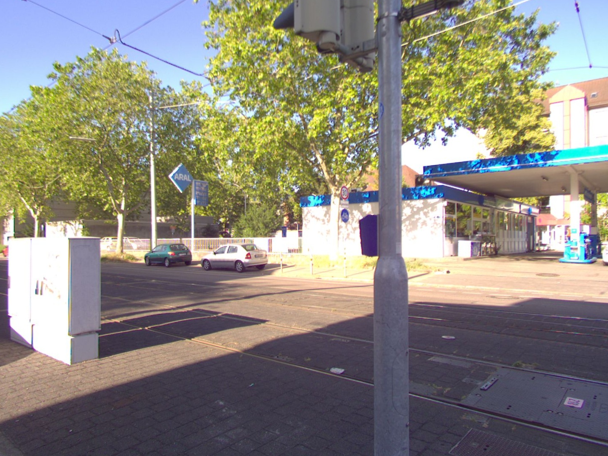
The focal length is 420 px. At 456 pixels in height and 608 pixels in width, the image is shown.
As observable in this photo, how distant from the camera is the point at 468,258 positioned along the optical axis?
2295 centimetres

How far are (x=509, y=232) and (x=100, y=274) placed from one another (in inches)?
1387

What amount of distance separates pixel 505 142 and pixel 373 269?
38.6 metres

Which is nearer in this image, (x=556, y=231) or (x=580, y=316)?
(x=580, y=316)

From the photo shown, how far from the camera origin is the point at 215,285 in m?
12.8

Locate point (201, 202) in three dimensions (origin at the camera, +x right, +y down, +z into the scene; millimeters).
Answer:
(-7794, -1861, 31702)

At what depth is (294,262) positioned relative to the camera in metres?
24.3

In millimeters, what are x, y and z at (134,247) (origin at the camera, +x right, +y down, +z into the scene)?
(-14453, 1654, 35173)

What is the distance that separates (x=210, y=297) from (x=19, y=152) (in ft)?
124

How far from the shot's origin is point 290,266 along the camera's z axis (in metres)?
23.0

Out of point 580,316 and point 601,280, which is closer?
point 580,316

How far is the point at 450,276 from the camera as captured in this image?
16.8 meters

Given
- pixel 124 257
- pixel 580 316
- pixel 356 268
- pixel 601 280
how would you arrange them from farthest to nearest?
1. pixel 124 257
2. pixel 356 268
3. pixel 601 280
4. pixel 580 316

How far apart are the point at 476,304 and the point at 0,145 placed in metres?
41.7

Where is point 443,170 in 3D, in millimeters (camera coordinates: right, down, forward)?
(7385, -2981, 23054)

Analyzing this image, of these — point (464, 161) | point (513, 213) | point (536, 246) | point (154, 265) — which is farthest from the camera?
point (536, 246)

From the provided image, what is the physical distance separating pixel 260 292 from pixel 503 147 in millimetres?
46600

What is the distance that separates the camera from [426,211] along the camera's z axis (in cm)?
2378

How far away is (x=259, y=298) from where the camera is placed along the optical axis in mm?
9869

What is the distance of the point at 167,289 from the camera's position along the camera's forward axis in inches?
473

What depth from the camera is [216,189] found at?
60.5m

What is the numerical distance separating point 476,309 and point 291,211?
55421 mm

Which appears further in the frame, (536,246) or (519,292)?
(536,246)
